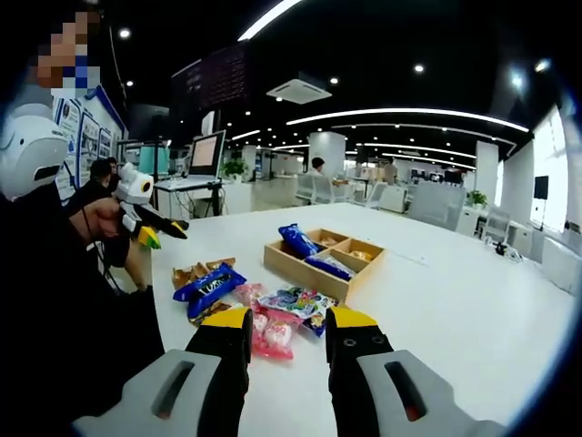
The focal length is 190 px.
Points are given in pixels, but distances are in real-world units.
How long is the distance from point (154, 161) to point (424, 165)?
20.883 ft

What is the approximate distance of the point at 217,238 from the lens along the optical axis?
0.541 m

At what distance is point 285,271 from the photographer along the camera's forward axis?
36.8 centimetres

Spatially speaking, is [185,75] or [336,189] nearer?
[185,75]

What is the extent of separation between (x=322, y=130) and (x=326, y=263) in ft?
18.768

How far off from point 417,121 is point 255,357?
17.864ft

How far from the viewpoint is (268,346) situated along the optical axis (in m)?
0.184

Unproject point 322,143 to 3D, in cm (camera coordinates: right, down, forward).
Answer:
(93.1, -221.0, 508.1)

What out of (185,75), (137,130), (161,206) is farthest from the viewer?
(161,206)

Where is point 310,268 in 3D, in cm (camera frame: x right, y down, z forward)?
(3.6, 8.0, 32.0)

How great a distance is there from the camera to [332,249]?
1.315 ft

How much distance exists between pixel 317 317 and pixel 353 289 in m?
0.093

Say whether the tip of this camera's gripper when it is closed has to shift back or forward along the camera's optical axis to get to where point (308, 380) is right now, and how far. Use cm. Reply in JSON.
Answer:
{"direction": "forward", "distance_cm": 2.6}

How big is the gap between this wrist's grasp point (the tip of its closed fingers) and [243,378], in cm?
8.4

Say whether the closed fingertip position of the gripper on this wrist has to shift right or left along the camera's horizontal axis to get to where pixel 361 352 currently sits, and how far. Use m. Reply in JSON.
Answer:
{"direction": "right", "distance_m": 0.018}

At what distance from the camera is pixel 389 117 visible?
13.200 feet

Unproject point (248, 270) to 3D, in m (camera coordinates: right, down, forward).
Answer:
(-0.084, 0.102, 0.379)

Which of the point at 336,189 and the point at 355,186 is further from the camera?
the point at 355,186

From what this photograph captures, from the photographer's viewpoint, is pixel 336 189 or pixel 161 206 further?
pixel 336 189

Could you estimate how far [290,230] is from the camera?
422mm

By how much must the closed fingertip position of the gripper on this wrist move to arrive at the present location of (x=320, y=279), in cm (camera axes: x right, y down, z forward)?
(4.0, 4.3, 18.0)

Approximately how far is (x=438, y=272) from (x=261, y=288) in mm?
436

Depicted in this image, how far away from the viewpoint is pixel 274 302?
25.2cm

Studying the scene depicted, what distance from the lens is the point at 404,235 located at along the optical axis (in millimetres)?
660

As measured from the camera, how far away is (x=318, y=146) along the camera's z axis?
512.3 centimetres

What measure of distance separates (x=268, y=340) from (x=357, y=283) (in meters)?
0.183

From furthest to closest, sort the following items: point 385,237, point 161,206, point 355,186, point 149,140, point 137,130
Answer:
point 355,186 → point 161,206 → point 149,140 → point 137,130 → point 385,237
